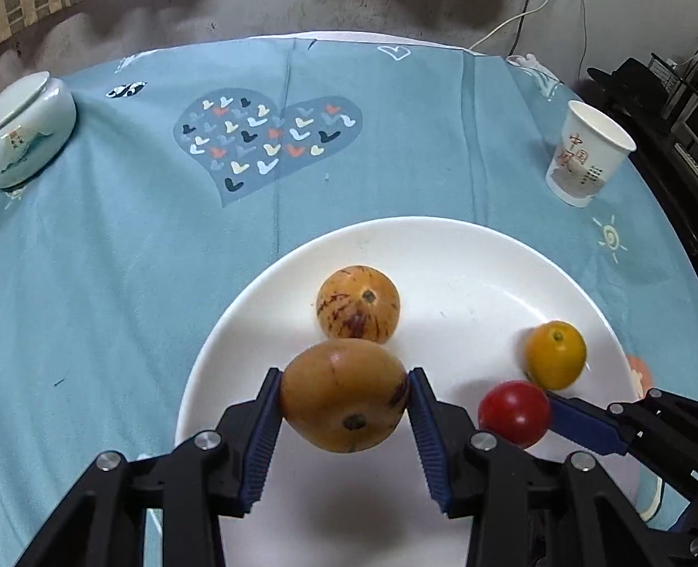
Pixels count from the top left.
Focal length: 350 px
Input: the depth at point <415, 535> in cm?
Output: 13.5
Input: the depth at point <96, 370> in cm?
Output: 15.9
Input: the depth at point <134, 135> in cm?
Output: 24.8
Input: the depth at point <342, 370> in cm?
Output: 10.5
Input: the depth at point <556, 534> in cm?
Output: 5.2
